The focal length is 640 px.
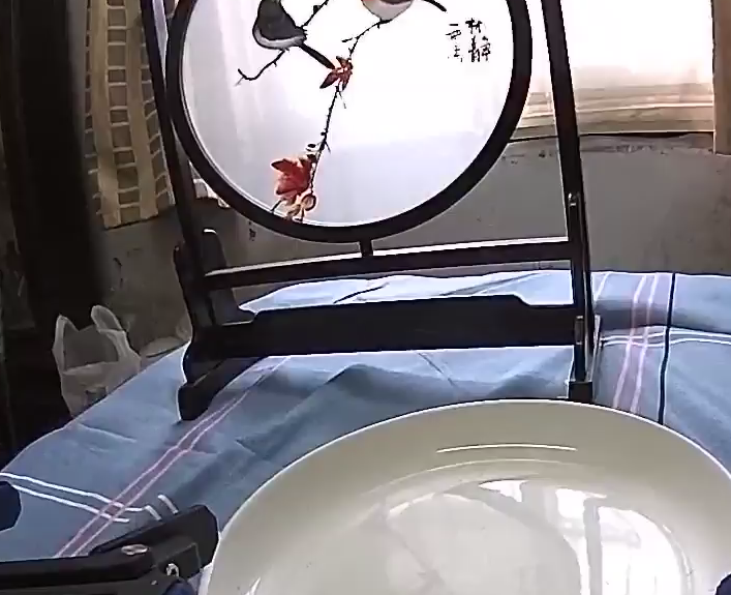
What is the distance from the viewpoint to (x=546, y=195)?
1.132 m

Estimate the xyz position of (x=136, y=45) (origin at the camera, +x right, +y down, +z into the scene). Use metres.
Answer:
(-0.497, -0.549, 1.232)

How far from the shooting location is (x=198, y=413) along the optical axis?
0.555 metres

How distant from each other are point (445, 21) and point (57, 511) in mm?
459

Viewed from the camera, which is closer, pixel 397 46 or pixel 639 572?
pixel 639 572

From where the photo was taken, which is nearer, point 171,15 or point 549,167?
point 171,15

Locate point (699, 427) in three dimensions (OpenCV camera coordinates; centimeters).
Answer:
(21.5, 8.0, 36.4)

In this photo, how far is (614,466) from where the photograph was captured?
31.6 centimetres

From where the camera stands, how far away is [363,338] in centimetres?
53.7

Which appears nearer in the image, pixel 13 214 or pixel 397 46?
pixel 397 46

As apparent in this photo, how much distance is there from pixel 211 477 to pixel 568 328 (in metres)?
0.282

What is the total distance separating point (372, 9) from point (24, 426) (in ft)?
5.333

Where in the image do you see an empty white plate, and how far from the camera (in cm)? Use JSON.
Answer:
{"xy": [486, 584], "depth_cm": 26.9}

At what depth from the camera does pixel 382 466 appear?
0.364 m

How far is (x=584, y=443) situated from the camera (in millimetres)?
336

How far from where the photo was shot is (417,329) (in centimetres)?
51.7

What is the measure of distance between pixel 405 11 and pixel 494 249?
19.7cm

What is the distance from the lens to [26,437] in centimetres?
161.8
